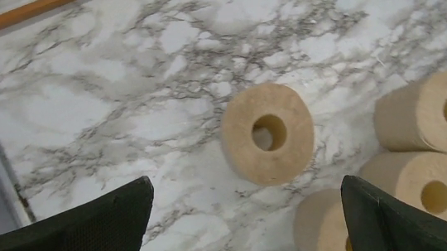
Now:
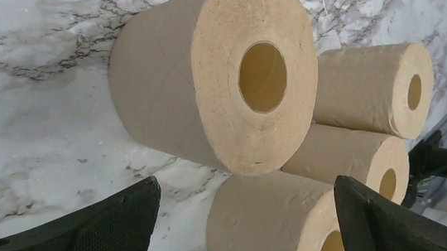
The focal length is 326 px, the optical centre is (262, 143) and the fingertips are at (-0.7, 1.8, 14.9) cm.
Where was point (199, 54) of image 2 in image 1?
[227, 130]
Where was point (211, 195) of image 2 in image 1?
[293, 209]
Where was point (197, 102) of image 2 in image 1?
[228, 152]
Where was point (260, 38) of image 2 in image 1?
[262, 113]
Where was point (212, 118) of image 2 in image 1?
[238, 158]
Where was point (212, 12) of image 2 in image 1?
[231, 110]
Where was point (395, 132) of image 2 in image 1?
[434, 148]
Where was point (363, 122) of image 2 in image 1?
[411, 144]
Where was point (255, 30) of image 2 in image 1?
[258, 110]
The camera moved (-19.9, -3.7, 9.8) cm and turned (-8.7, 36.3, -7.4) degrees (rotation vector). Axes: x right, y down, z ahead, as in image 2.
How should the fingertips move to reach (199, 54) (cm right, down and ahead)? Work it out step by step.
In image 1: (227, 130)
Lens distortion: small
Without the rotation = (227, 130) rotated by (8.7, -36.3, 7.4) degrees = (-33, 41)
Shift in x = -33 − 199 = -232 px
Pixels from centre = -33 − 262 = -295 px
Depth = (focal length × move right − pixels from centre × move ahead) / shift = (326 × (-19.9) − (-295) × 9.8) / (-232) = (-6487.4 − (-2891)) / (-232) = -3596.4 / (-232) = 15.5 cm
Right of the camera = (x − centre x) × depth / focal length = (199 − 262) × 15.5 / 326 = -3.0 cm
Down from the camera = (y − centre y) × depth / focal length = (54 − 143) × 15.5 / 326 = -4.2 cm
Offset = (right, down, depth) − fingertips = (-3.0, -4.2, 15.5) − (-0.7, 1.8, 14.9) = (-2.3, -6.0, 0.6) cm
Would the fingertips close on that exact spot? no
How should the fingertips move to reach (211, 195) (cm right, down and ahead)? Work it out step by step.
In image 1: (293, 209)
Lens distortion: small
Without the rotation = (293, 209) rotated by (8.7, -36.3, 7.4) degrees = (62, 152)
Shift in x = 62 − 211 = -149 px
Pixels from centre = 62 − 262 = -200 px
Depth = (focal length × move right − pixels from centre × move ahead) / shift = (326 × (-19.9) − (-200) × 9.8) / (-149) = (-6487.4 − (-1960)) / (-149) = -4527.4 / (-149) = 30.4 cm
Right of the camera = (x − centre x) × depth / focal length = (211 − 262) × 30.4 / 326 = -4.8 cm
Down from the camera = (y − centre y) × depth / focal length = (195 − 143) × 30.4 / 326 = 4.8 cm
Offset = (right, down, depth) − fingertips = (-4.8, 4.8, 30.4) − (-0.7, 1.8, 14.9) = (-4.1, 3.0, 15.5) cm
Would the fingertips close on that exact spot? no
